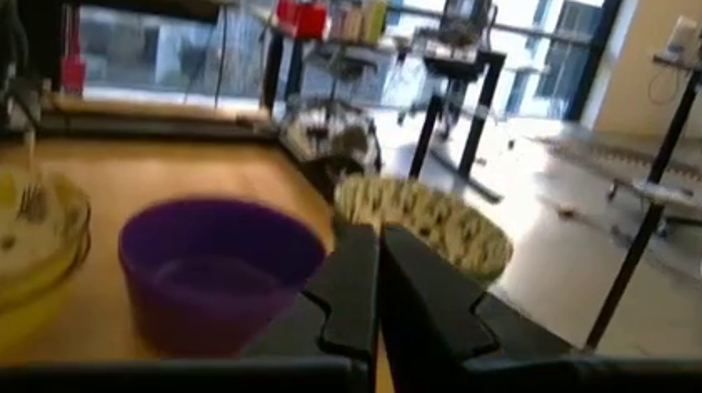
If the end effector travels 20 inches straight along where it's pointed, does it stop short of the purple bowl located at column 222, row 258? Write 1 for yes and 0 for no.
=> 0
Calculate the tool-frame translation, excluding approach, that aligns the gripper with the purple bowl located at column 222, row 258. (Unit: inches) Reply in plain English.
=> Move 3 inches left and 5 inches down.
